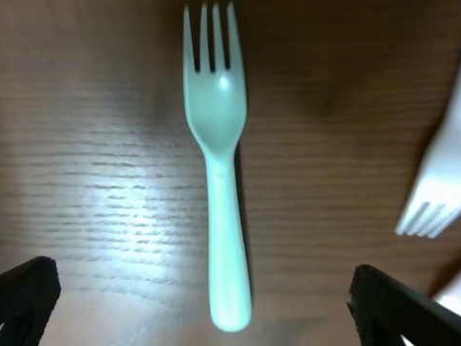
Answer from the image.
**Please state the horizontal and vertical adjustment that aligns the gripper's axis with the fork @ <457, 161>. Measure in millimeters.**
Right: 108mm; up: 21mm.

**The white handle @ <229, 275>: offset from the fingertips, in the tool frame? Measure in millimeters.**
Right: 14mm; down: 42mm; forward: 50mm.

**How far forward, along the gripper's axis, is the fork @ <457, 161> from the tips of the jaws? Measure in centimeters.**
Approx. 4.9cm.

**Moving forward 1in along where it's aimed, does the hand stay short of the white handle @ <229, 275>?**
Yes.

